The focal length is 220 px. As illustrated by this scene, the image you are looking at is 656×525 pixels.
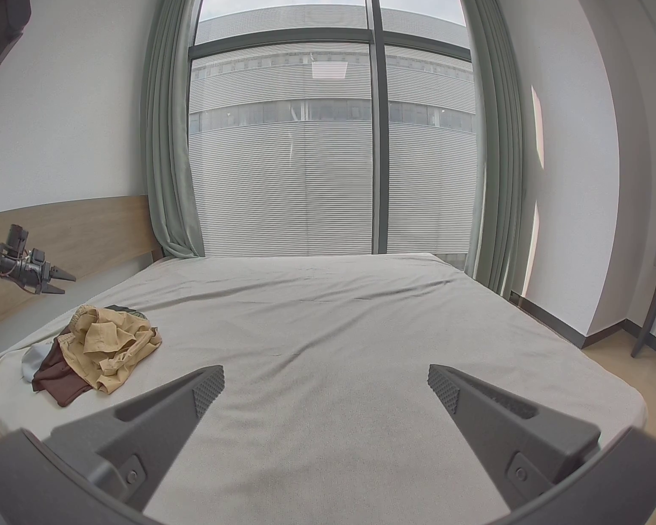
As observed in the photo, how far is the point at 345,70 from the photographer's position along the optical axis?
4.211 feet

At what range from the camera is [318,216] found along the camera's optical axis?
5.129 ft

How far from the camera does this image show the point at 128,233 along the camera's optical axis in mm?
1079

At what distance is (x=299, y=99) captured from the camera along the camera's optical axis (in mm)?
1336

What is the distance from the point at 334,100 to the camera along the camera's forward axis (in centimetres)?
134.8

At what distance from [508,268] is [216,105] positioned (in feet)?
8.293

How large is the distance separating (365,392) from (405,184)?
135.4 centimetres

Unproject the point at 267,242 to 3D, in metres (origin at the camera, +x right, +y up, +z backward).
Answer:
(-0.441, 0.149, -1.585)

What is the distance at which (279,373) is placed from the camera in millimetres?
479

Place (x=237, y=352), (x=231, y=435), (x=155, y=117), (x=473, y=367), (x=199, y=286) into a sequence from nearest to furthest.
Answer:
(x=231, y=435)
(x=473, y=367)
(x=237, y=352)
(x=199, y=286)
(x=155, y=117)

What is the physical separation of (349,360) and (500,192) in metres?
1.612

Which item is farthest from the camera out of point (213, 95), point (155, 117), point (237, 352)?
point (213, 95)

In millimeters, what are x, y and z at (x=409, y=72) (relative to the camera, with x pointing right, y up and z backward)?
(594, 1359, -1218)

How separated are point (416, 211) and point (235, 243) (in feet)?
4.379

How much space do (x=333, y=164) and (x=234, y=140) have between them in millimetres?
738

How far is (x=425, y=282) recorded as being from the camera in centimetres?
99.1

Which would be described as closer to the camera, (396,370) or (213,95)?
(396,370)

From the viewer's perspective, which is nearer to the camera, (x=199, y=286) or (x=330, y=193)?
(x=199, y=286)

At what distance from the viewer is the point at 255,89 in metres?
1.288

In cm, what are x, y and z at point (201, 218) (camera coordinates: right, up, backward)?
(-96.5, 33.0, -151.7)

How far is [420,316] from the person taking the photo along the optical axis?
2.332 ft

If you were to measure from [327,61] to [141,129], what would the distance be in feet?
4.683

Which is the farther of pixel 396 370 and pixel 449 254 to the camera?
pixel 449 254
